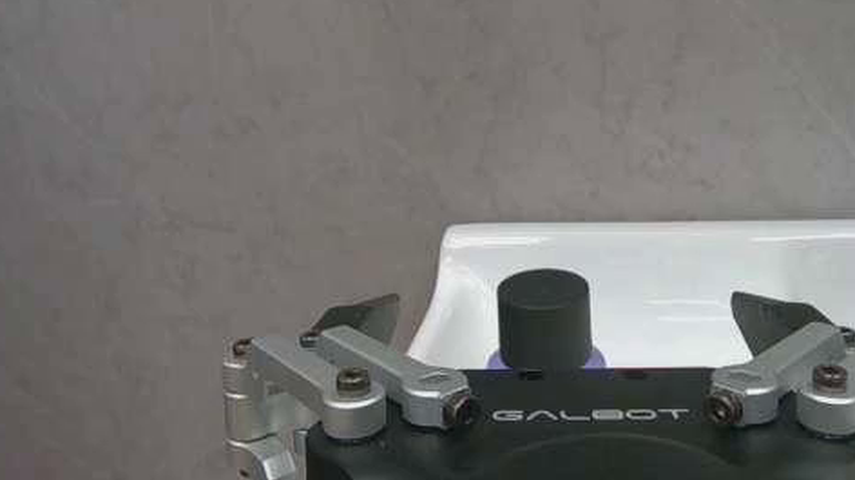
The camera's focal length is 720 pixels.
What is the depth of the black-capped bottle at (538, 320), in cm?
25.3
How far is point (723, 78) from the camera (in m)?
0.432
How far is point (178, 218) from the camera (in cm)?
50.5
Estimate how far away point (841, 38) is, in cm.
41.9
